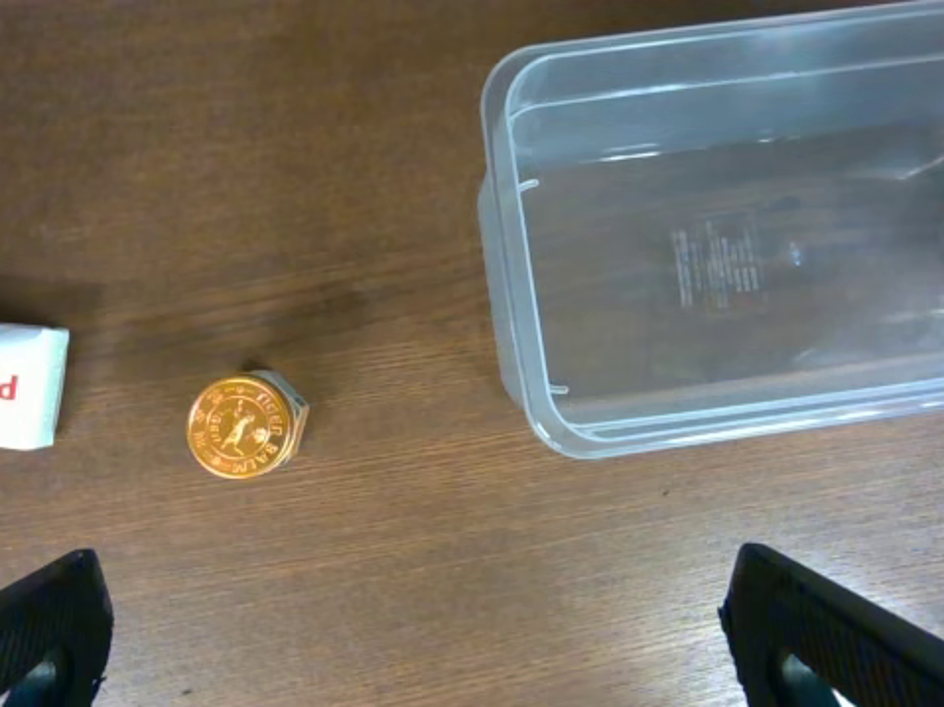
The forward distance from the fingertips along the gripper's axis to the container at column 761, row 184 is 24.3 cm.
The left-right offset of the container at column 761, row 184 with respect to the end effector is 16.4 cm right.
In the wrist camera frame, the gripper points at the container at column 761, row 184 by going up.
